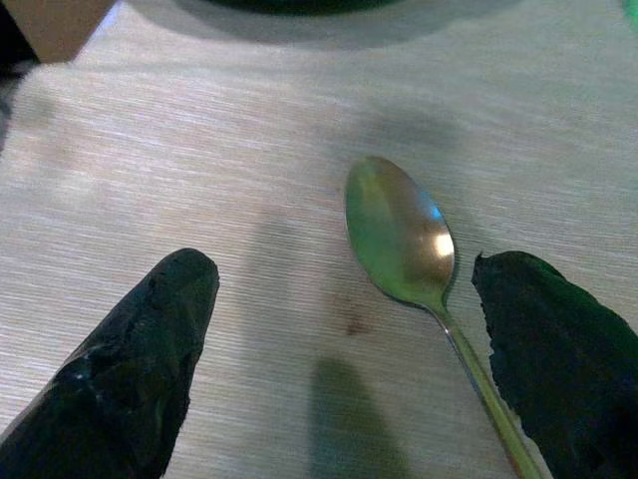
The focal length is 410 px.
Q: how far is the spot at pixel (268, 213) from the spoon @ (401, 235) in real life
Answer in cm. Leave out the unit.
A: 4.9
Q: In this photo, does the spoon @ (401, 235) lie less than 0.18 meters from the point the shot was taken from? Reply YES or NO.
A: YES
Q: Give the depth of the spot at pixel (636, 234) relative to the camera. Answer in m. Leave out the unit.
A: 0.145
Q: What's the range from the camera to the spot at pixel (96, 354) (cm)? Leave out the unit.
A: 6.0
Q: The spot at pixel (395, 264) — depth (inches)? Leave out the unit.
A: 5.4
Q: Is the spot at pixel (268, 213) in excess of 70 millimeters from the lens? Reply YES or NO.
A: YES
